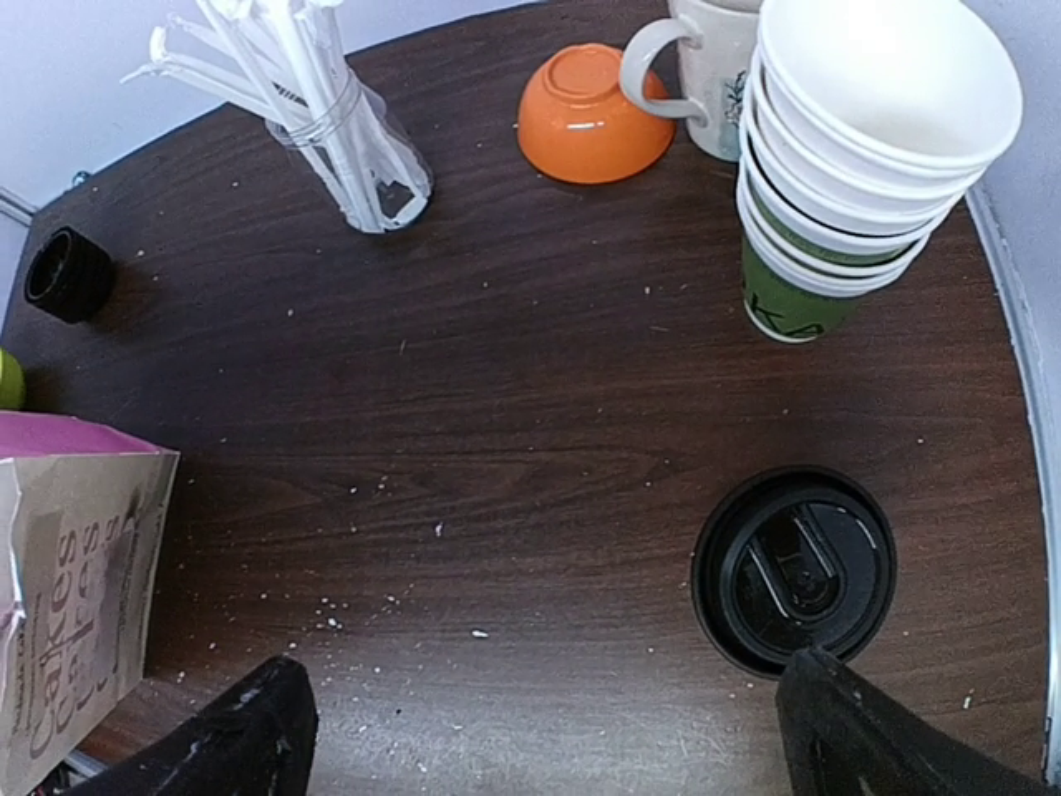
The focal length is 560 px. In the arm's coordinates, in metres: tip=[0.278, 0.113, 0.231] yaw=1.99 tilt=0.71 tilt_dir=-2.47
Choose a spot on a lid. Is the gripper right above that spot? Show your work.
Lid: at (793, 563)
Where the gripper would land: (628, 593)
Offset right in the picture ≈ 0.072 m
Offset up in the picture ≈ 0.016 m
Picture right, in the arm's axes = (cos(yaw), sin(yaw)) = (cos(1.99), sin(1.99)) = (-0.407, 0.913)
Picture up, in the arm's axes = (-sin(yaw), cos(yaw)) = (-0.913, -0.407)
Move = offset right * picture right + offset up * picture up = 0.072 * (-0.407, 0.913) + 0.016 * (-0.913, -0.407) = (-0.044, 0.059) m
Target = tip + move = (0.278, 0.113) + (-0.044, 0.059) = (0.234, 0.172) m
Distance to move = sqrt((-0.044)^2 + 0.059^2) = 0.074 m
Lined up (within 0.02 m)? 0.074 >= 0.02, so no
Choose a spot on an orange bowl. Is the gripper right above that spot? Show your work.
Orange bowl: at (584, 136)
Where the gripper would land: (628, 593)
Offset right in the picture ≈ -0.006 m
Offset up in the picture ≈ 0.281 m
Picture right, in the arm's axes = (cos(yaw), sin(yaw)) = (cos(1.99), sin(1.99)) = (-0.407, 0.913)
Picture up, in the arm's axes = (-sin(yaw), cos(yaw)) = (-0.913, -0.407)
Move = offset right * picture right + offset up * picture up = -0.006 * (-0.407, 0.913) + 0.281 * (-0.913, -0.407) = (-0.254, -0.120) m
Target = tip + move = (0.278, 0.113) + (-0.254, -0.120) = (0.024, -0.007) m
Distance to move = sqrt((-0.254)^2 + (-0.120)^2) = 0.281 m
Lined up (within 0.02 m)? 0.281 >= 0.02, so no
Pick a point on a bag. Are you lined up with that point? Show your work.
Bag: at (87, 488)
Where the gripper would land: (628, 593)
Offset right in the picture ≈ -0.309 m
Offset up in the picture ≈ 0.049 m
Picture right, in the arm's axes = (cos(yaw), sin(yaw)) = (cos(1.99), sin(1.99)) = (-0.407, 0.913)
Picture up, in the arm's axes = (-sin(yaw), cos(yaw)) = (-0.913, -0.407)
Move = offset right * picture right + offset up * picture up = -0.309 * (-0.407, 0.913) + 0.049 * (-0.913, -0.407) = (0.081, -0.302) m
Target = tip + move = (0.278, 0.113) + (0.081, -0.302) = (0.359, -0.189) m
Distance to move = sqrt(0.081^2 + (-0.302)^2) = 0.313 m
Lined up (within 0.02 m)? 0.313 >= 0.02, so no
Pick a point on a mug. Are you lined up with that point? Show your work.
Mug: at (713, 32)
Where the gripper would land: (628, 593)
Offset right in the picture ≈ 0.075 m
Offset up in the picture ≈ 0.271 m
Picture right, in the arm's axes = (cos(yaw), sin(yaw)) = (cos(1.99), sin(1.99)) = (-0.407, 0.913)
Picture up, in the arm's axes = (-sin(yaw), cos(yaw)) = (-0.913, -0.407)
Move = offset right * picture right + offset up * picture up = 0.075 * (-0.407, 0.913) + 0.271 * (-0.913, -0.407) = (-0.278, -0.042) m
Target = tip + move = (0.278, 0.113) + (-0.278, -0.042) = (0.000, 0.071) m
Distance to move = sqrt((-0.278)^2 + (-0.042)^2) = 0.281 m
Lined up (within 0.02 m)? 0.281 >= 0.02, so no
